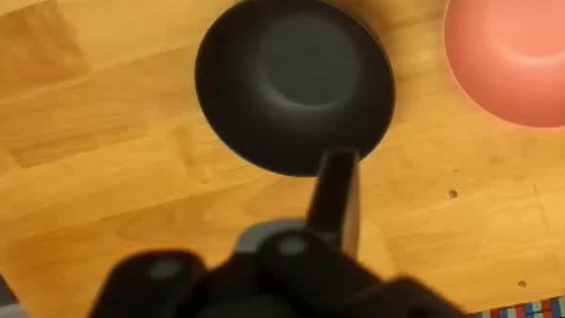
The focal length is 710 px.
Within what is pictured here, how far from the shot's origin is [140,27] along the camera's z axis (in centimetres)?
68.5

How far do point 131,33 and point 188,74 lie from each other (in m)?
0.063

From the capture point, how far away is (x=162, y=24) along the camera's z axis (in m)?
0.678

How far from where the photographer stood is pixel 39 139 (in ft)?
2.548

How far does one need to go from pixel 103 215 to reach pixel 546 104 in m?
0.480

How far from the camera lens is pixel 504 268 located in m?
0.725

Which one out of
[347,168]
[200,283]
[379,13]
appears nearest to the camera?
[200,283]

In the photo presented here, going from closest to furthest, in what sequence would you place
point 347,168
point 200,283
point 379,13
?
point 200,283
point 347,168
point 379,13

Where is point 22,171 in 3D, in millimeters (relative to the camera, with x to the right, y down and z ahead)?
(-263, 10, 803)

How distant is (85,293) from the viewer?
87.4 cm

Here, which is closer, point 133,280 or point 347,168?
point 133,280

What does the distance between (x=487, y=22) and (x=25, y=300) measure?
0.621 meters

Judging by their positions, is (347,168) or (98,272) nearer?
(347,168)

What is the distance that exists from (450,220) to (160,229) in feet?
1.016

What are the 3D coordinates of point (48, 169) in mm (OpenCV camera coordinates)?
(-235, 9, 794)

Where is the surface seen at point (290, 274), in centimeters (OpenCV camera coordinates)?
(0.2, 1.8, 11.1)

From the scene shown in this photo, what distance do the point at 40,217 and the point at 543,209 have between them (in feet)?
1.751

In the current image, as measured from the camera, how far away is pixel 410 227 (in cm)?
72.8

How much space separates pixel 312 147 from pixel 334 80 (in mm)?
65

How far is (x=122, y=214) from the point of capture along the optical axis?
0.803 metres

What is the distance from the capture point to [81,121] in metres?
0.753

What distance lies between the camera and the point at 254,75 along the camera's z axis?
66.8cm

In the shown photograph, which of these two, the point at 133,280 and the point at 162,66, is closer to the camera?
the point at 133,280
